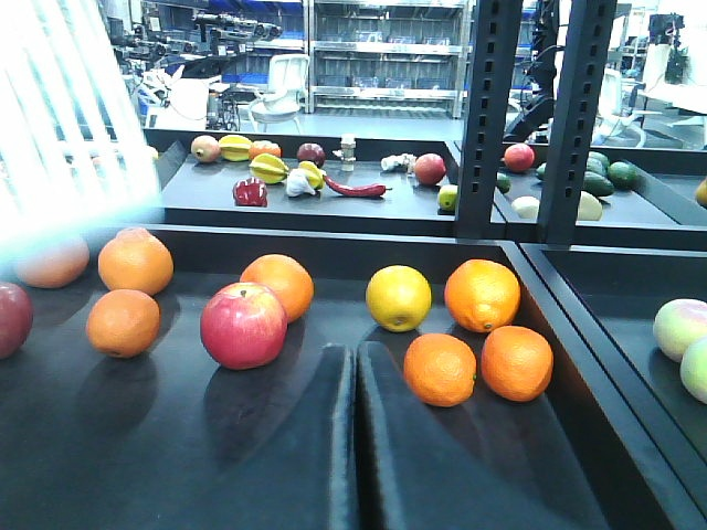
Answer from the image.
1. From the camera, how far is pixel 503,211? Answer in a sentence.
It's roughly 961 millimeters from the lens.
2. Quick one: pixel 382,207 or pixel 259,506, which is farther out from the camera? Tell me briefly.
Probably pixel 382,207.
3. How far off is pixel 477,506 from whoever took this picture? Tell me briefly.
Somewhere near 63 millimeters.
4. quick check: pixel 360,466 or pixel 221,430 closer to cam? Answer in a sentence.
Pixel 360,466 is nearer the lens.
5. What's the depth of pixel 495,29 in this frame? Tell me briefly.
Approximately 722 millimeters.
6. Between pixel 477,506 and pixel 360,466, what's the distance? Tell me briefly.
Somewhere around 46 millimeters.
